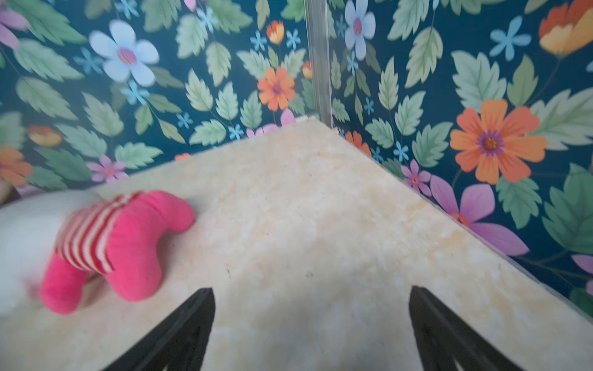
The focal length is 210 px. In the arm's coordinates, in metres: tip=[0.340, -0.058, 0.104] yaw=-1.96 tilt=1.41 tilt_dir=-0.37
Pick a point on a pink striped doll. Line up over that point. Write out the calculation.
Pink striped doll: at (111, 245)
Spot straight below the gripper: below the image
Error right in the image: about -0.170 m
Error up in the image: about 0.066 m
Image right, in the arm's axes = (cos(yaw), sin(yaw)) = (cos(-1.96), sin(-1.96)) = (-0.379, -0.925)
Image up, in the arm's axes = (-sin(yaw), cos(yaw)) = (0.925, -0.379)
Move = error right * image right + error up * image up = -0.170 * (-0.379, -0.925) + 0.066 * (0.925, -0.379) = (0.125, 0.132) m
Target = tip + move = (0.340, -0.058) + (0.125, 0.132) = (0.465, 0.074) m
Distance to move = sqrt(0.125^2 + 0.132^2) = 0.182 m
Lined up to begin with (within 0.02 m)? 0.182 >= 0.02, so no
